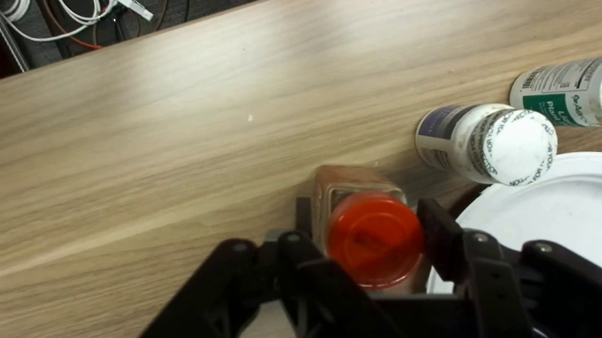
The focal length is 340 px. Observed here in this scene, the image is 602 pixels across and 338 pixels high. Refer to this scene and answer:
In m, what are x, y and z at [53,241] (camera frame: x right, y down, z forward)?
(-0.185, 0.052, 0.257)

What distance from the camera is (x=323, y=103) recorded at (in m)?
0.249

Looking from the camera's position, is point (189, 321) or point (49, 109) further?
point (49, 109)

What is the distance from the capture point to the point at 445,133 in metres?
0.207

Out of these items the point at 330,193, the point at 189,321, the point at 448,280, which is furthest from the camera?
the point at 330,193

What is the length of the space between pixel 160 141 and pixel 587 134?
0.320 m

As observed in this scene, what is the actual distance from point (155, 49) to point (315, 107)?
0.388 feet

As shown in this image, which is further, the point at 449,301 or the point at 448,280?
the point at 448,280

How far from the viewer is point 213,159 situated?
0.252 m

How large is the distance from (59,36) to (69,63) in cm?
124.0

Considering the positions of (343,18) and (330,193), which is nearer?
(330,193)

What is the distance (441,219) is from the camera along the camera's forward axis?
0.141 meters

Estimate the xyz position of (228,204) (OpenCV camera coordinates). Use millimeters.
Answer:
(-55, 25, 257)

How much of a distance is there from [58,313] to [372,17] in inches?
12.68

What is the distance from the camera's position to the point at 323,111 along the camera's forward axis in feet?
0.820

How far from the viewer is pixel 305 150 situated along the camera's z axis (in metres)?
0.254

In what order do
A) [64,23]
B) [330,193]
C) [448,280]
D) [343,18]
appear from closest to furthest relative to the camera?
[448,280], [330,193], [343,18], [64,23]

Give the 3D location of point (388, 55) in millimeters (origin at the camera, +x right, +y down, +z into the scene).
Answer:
(61, -83, 246)

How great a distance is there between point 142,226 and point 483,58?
10.97 inches

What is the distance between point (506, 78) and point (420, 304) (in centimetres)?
22.4

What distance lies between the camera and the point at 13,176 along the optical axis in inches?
9.78

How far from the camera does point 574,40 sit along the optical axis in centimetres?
25.1

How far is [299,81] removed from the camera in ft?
0.808
